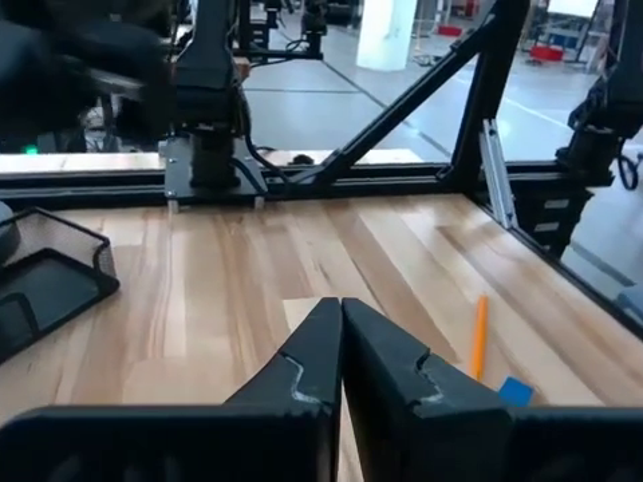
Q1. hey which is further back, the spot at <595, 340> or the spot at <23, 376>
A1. That's the spot at <595, 340>.

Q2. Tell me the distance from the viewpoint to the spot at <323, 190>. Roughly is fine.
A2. I'd estimate 601 millimetres.

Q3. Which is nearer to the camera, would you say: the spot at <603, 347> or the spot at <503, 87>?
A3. The spot at <603, 347> sits closer.

